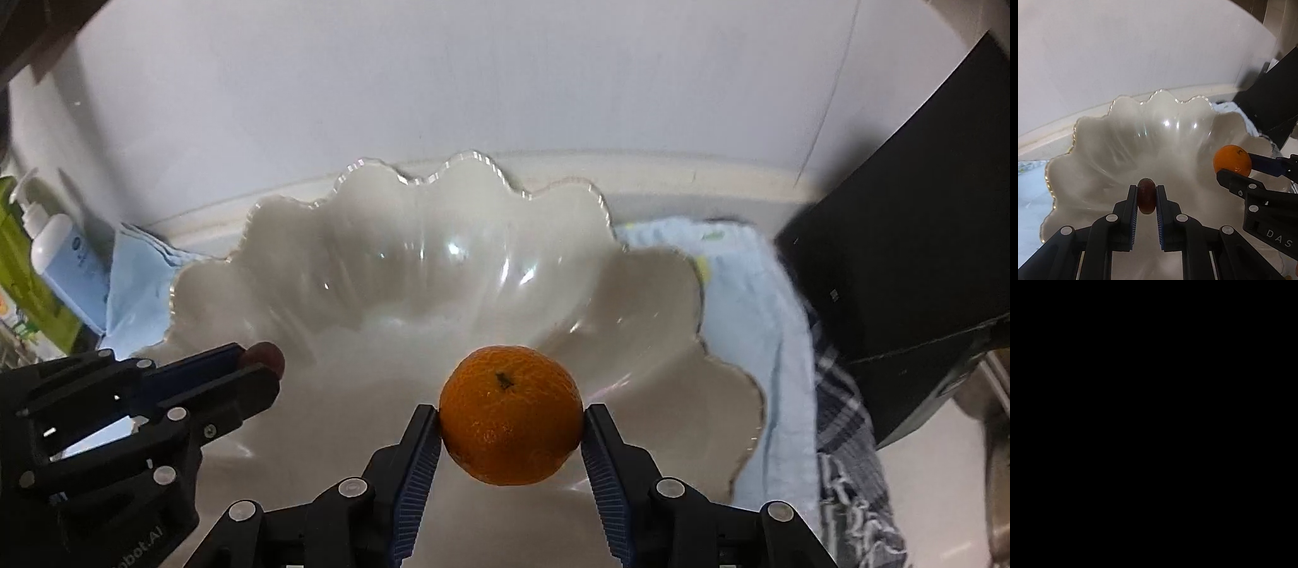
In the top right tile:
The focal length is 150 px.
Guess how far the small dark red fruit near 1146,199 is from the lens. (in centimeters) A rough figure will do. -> 11 centimeters
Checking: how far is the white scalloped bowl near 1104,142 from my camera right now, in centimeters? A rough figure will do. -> 18 centimeters
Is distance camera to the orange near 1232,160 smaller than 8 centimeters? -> no
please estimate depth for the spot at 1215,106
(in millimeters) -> 279 millimeters
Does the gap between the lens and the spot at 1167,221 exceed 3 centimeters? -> yes
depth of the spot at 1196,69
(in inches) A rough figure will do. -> 9 inches
